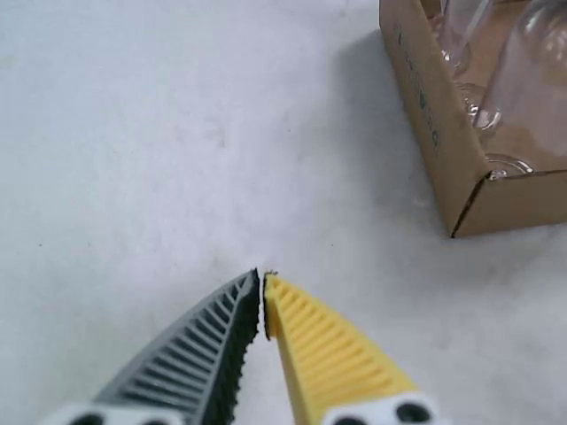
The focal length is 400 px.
**Question:** How much more depth does the point at (154, 172) have than the point at (431, 227) (millimeters)? Return JSON.
**Answer:** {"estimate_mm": 51}

**Question:** Can you tell how far the point at (550, 387) is from the camera (millimeters)? Return JSON.
**Answer:** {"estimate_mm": 154}

**Question:** I need to know if the point at (400, 333) is closer than 76 mm to the camera. Return JSON.
**Answer:** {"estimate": false}

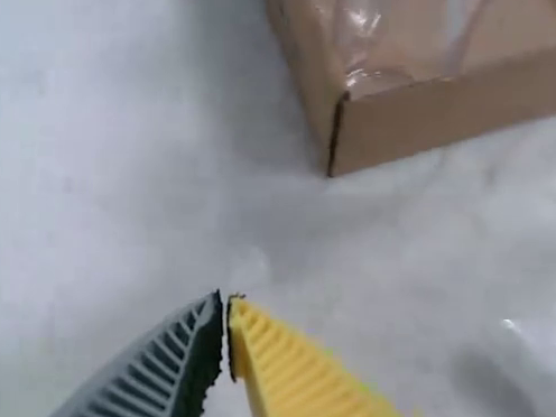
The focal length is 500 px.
**Question:** Can you tell how far the point at (68, 258) is from the camera (millimeters)? Return JSON.
**Answer:** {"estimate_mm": 202}

**Question:** I need to know if the point at (178, 381) is closer than 200 mm to the camera. Return JSON.
**Answer:** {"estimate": true}

